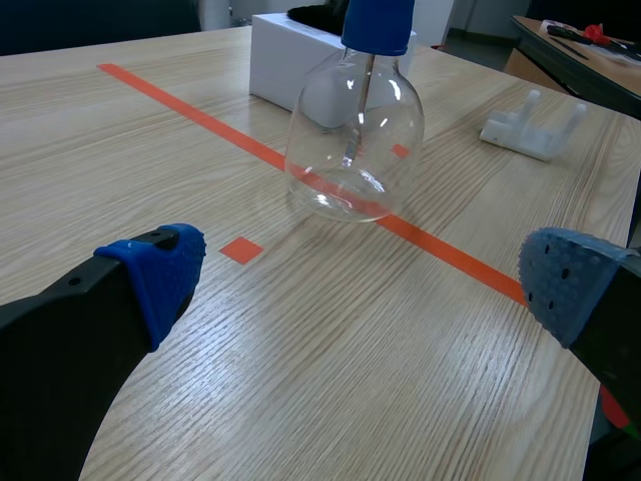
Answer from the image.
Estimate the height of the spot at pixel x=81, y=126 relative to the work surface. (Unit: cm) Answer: 0.0 cm
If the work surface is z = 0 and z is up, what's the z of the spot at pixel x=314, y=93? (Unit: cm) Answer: 8.2 cm
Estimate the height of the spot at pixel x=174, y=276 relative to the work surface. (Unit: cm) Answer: 9.7 cm
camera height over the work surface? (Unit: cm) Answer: 17.0 cm
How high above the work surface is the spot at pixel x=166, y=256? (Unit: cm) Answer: 10.3 cm
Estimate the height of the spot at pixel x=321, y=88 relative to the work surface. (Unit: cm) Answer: 8.6 cm
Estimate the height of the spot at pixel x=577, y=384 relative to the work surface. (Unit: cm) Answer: 0.0 cm
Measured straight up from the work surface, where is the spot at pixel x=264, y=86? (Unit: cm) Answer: 1.5 cm
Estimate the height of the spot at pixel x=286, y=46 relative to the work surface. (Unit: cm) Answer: 6.2 cm
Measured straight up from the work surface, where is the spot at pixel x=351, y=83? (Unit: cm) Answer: 9.3 cm
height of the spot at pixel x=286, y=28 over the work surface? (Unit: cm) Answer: 7.7 cm
